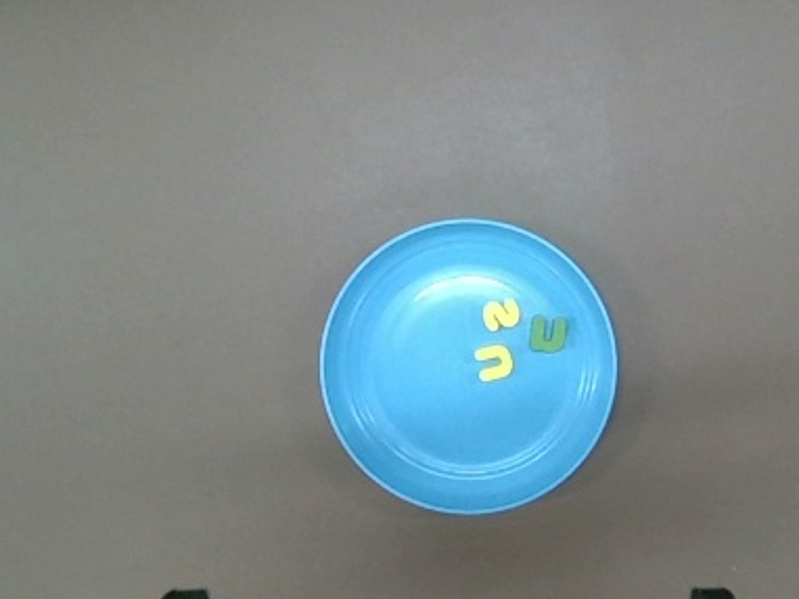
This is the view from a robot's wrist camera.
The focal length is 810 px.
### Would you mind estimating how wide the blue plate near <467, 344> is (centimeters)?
19.6

